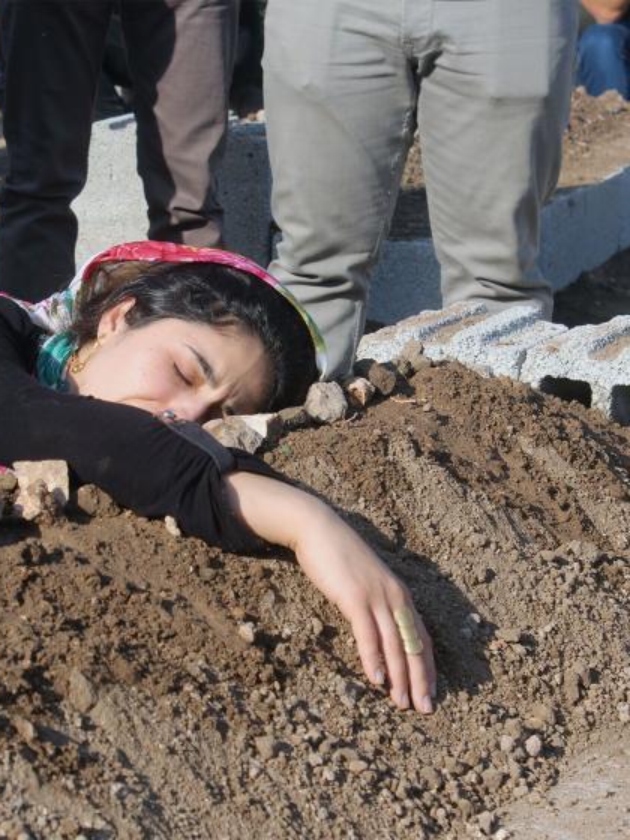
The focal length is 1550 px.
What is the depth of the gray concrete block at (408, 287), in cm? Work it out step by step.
Edge pixels: (392, 241), (392, 323)
Actual span ≈ 31.7 cm
Apparent span = 323 − 241 = 82 px
Depth = focal length × actual span / apparent span = 1550 × 31.7 / 82 = 599.2 cm
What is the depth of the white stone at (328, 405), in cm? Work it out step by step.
Edge pixels: (303, 404), (349, 404)
Actual span ≈ 8.8 cm
Apparent span = 349 − 303 = 46 px
Depth = focal length × actual span / apparent span = 1550 × 8.8 / 46 = 296.5 cm
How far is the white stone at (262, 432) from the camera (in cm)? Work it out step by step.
Edge pixels: (250, 431), (281, 416)
Actual span ≈ 6.3 cm
Apparent span = √((281 − 250)² + (431 − 416)²) = 34 px
Depth = focal length × actual span / apparent span = 1550 × 6.3 / 34 = 287.2 cm
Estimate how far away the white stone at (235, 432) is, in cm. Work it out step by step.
Edge pixels: (204, 424), (264, 440)
Actual span ≈ 11.3 cm
Apparent span = √((264 − 204)² + (440 − 424)²) = 62 px
Depth = focal length × actual span / apparent span = 1550 × 11.3 / 62 = 282.5 cm
